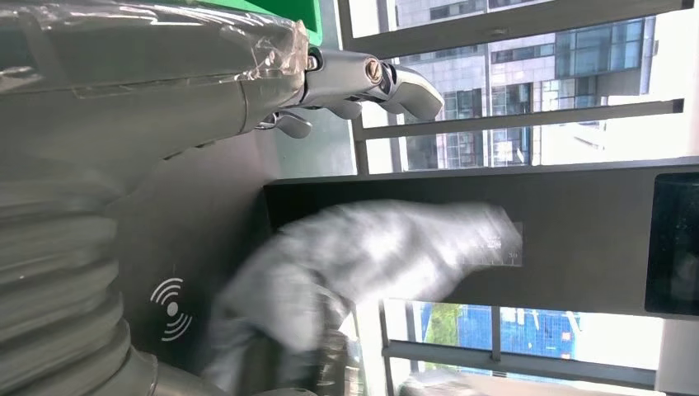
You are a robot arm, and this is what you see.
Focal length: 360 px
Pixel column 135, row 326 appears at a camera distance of 25.8 cm.
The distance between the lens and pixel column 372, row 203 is 37.9 cm.
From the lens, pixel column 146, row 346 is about 26.8 cm away.
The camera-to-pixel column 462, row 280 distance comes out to 36.7 cm.
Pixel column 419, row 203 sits 36.3 cm from the camera.
